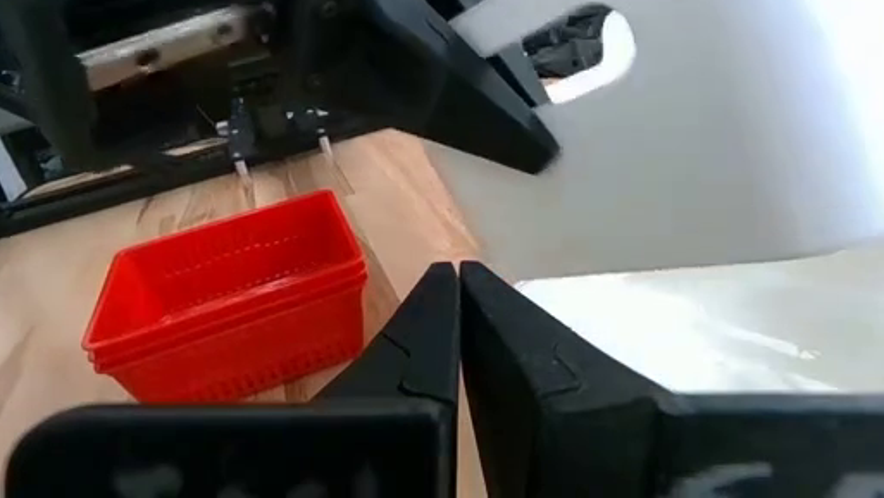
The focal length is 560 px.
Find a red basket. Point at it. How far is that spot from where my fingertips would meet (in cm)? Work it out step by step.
Where the fingertips would meet: pixel (461, 284), depth ≈ 10.9 cm
Red basket: pixel (226, 316), depth ≈ 29.7 cm
Forward = object depth - fingertip depth = 29.7 - 10.9 = 18.8 cm
Right of the fingertips ≈ -10.7 cm
Down from the fingertips ≈ 4.9 cm
Total distance = sqrt(forward^2 + right^2 + down^2) = sqrt(18.8^2 + (-10.7)^2 + 4.9^2) = 22.2 cm
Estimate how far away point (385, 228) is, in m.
0.497
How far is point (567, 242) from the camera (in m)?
0.161
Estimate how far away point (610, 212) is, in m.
0.147
